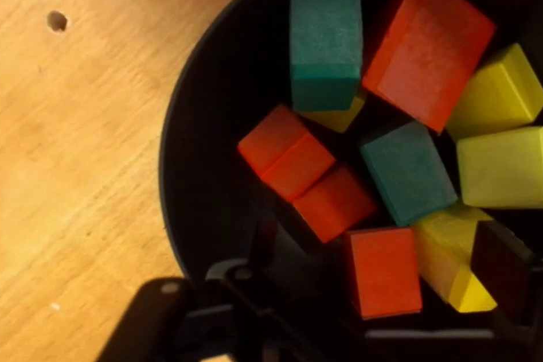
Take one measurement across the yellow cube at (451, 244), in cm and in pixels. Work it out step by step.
Real size: about 4.4 cm
Opposite edges: (449, 208), (456, 309)
Apparent size = sqrt((456 - 449)^2 + (309 - 208)^2) = 101 px
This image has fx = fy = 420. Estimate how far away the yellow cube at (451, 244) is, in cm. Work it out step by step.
Distance = focal length * real size / apparent size = 420 * 4.4 / 101 = 18.3 cm
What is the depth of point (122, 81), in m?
0.210
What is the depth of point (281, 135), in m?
0.176
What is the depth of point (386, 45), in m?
0.152
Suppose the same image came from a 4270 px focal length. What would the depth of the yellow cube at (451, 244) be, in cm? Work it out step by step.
Distance = focal length * real size / apparent size = 4270 * 4.4 / 101 = 186.0 cm
